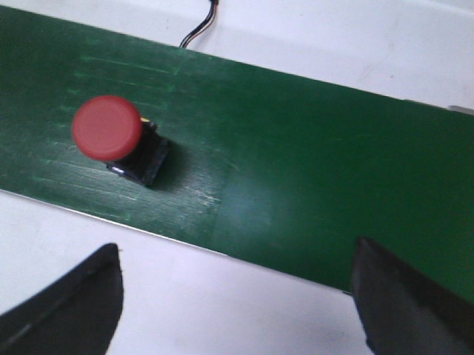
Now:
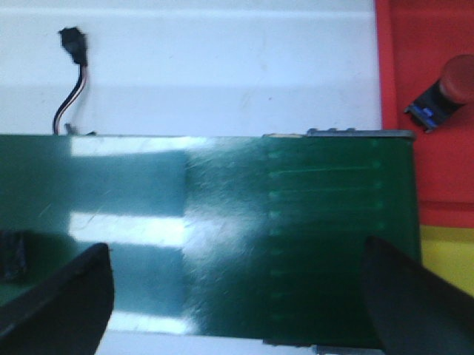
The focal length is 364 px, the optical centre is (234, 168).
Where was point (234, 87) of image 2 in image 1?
[358, 58]
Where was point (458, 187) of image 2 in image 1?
out of view
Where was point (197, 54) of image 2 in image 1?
[327, 18]
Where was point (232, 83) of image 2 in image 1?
[356, 54]
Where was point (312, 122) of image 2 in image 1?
hidden
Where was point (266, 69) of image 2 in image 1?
[394, 48]
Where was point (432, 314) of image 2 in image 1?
on the gripper
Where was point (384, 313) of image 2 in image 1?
on the gripper
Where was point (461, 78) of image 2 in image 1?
out of view
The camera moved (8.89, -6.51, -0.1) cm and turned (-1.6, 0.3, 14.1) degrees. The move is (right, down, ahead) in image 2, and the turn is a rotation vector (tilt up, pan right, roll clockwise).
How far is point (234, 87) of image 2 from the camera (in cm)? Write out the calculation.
Match in image 1: (358, 58)
Lens distortion: small
Corrected for the turn = (358, 58) rotated by (1.6, -0.3, -14.1) degrees = (325, 20)
Parallax in x = 325 - 234 = 91 px
Pixels from centre = 325 - 234 = 91 px
Depth = (focal length * move right - pixels from centre * move ahead) / parallax = (364 * 8.89 - 91 * (-0.1)) / 91 = (3235.96 - (-9.1)) / 91 = 3245.06 / 91 = 35.7 cm
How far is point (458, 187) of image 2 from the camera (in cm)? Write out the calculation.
Match in image 1: out of view, so can't triangulate
Depth: about 32.0 cm
